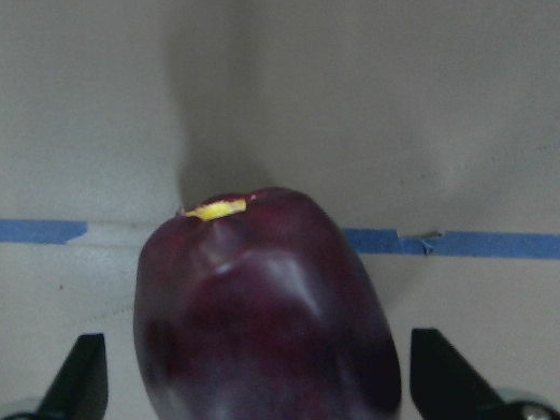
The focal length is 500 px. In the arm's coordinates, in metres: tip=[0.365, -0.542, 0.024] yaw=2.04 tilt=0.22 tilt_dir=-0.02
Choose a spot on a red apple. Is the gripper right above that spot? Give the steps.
Red apple: at (262, 326)
Spot straight below the gripper: (257, 293)
Offset right in the image ≈ 0.003 m
Offset up in the image ≈ 0.031 m (measured parallel to the ground, though from here the point appears below the landing spot)
Image right, in the arm's axes = (cos(yaw), sin(yaw)) = (cos(2.04), sin(2.04)) = (-0.452, 0.892)
Image up, in the arm's axes = (-sin(yaw), cos(yaw)) = (-0.892, -0.452)
Move = offset right · image right + offset up · image up = 0.003 · (-0.452, 0.892) + 0.031 · (-0.892, -0.452) = (-0.029, -0.011) m
New position = tip + move = (0.365, -0.542) + (-0.029, -0.011) = (0.336, -0.553) m
Distance to move = √((-0.029)² + (-0.011)²) = 0.031 m
Lined up (within 0.02 m)? 0.031 ≥ 0.02, so no
